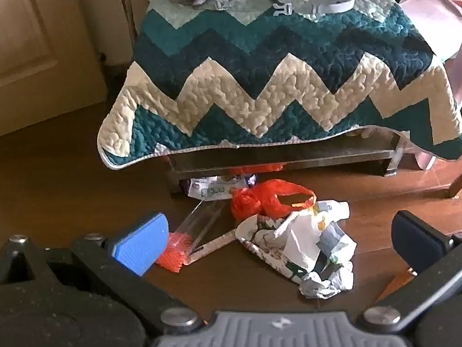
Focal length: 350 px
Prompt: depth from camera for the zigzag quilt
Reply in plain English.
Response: The range from the camera to the zigzag quilt is 59.0 cm.

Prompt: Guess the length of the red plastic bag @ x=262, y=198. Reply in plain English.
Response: At its longest, the red plastic bag @ x=262, y=198 measures roughly 19.1 cm.

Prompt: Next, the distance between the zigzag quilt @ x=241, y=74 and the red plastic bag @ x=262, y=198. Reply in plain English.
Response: The red plastic bag @ x=262, y=198 lies at a distance from the zigzag quilt @ x=241, y=74 of about 34.2 cm.

